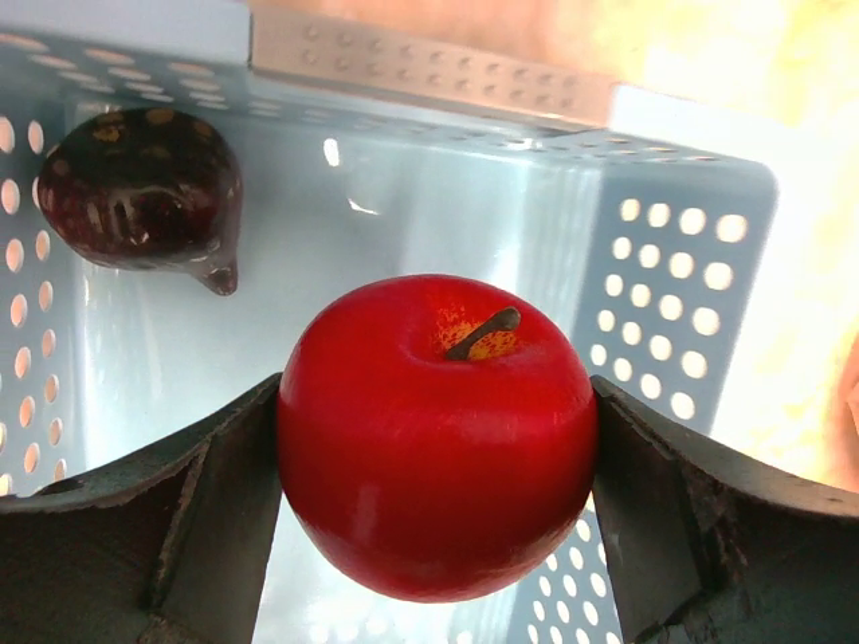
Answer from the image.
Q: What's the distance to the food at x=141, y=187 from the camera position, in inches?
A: 5.2 inches
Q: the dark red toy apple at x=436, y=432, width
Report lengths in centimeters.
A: 6.9 centimeters
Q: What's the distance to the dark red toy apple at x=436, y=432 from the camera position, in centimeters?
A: 9.7 centimeters
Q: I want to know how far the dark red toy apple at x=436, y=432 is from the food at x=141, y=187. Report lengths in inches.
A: 4.0 inches
